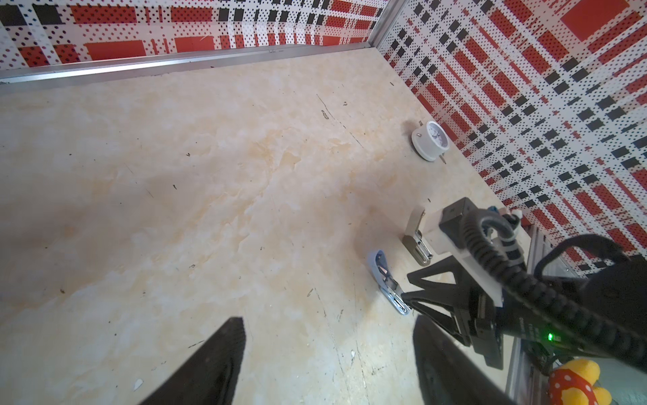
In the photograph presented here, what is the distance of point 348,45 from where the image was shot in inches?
26.52

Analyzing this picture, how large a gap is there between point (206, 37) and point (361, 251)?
17.77 inches

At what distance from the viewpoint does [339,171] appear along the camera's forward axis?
0.418 m

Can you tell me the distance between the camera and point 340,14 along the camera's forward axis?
0.589 m

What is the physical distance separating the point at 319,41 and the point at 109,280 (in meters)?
0.636

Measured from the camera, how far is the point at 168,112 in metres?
0.318

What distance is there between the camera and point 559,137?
58.2 cm

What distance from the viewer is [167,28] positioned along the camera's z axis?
36.4 cm

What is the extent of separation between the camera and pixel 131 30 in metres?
0.334

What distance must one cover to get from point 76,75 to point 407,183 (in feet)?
1.796

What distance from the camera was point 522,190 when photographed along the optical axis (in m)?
0.680

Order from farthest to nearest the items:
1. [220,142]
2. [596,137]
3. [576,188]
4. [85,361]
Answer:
[576,188], [596,137], [220,142], [85,361]

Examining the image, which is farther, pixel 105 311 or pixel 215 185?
pixel 215 185

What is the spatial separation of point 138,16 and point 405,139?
0.532 metres

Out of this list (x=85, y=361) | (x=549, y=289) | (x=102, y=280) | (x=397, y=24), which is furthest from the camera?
(x=397, y=24)

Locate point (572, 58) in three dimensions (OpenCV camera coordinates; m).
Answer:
(0.552, -0.299, 0.514)

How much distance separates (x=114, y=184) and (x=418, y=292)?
0.370 meters

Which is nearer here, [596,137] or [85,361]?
[85,361]

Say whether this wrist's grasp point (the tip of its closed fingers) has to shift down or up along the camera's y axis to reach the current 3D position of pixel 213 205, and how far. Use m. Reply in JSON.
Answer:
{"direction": "up", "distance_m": 0.044}

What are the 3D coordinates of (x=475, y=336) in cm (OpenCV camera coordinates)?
(14.1, 12.3, 21.9)

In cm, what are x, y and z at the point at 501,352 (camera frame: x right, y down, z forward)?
(16.8, 13.8, 22.0)

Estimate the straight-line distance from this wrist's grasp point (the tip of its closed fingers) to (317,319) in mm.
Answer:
220

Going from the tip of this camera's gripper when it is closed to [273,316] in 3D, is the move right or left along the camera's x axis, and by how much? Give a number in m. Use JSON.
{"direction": "left", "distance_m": 0.065}

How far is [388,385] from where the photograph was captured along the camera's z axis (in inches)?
11.73

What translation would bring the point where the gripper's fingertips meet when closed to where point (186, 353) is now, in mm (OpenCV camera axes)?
(-139, 90, 130)

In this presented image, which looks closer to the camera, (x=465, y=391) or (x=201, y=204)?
(x=465, y=391)

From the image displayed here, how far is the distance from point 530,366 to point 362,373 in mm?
377
